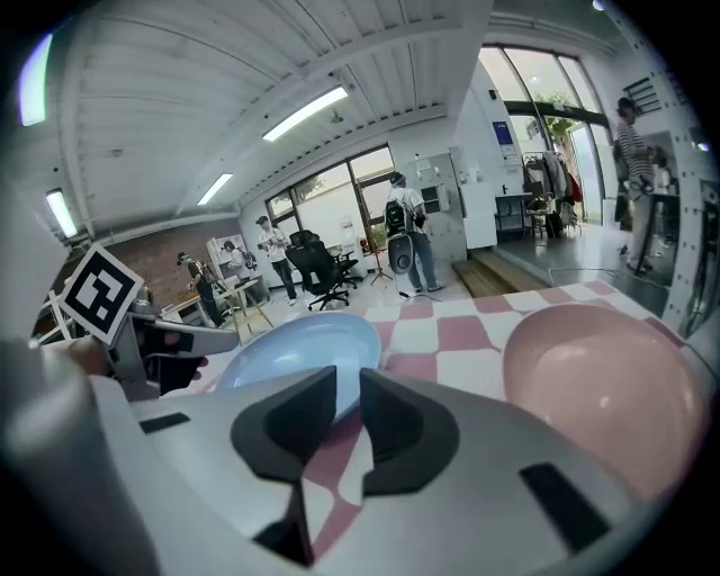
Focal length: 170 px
<question>Which of these is closer to the viewer: pixel (386, 271) or pixel (503, 361)?
(A) pixel (386, 271)
(B) pixel (503, 361)</question>
<answer>(B)</answer>
<question>Pixel (363, 226): less than 300cm from camera?
(A) No
(B) Yes</question>
<answer>(A)</answer>
<question>Camera-wise, pixel (275, 217) or pixel (448, 263), which is closer?
(A) pixel (275, 217)
(B) pixel (448, 263)</question>
<answer>(B)</answer>
